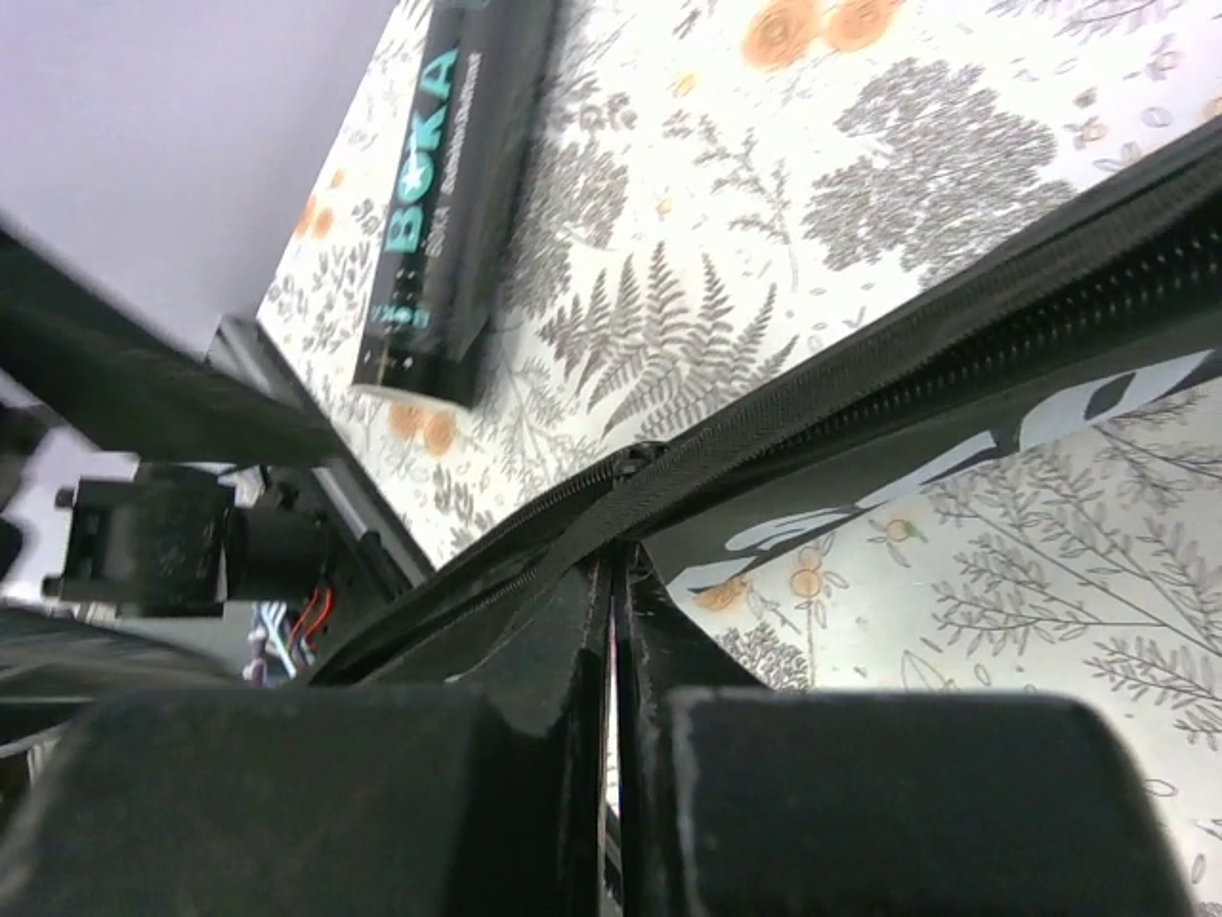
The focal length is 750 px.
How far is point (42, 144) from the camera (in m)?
0.546
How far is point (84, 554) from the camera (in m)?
0.387
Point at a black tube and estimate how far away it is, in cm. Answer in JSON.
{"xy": [485, 46], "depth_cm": 40.7}
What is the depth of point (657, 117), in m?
0.387
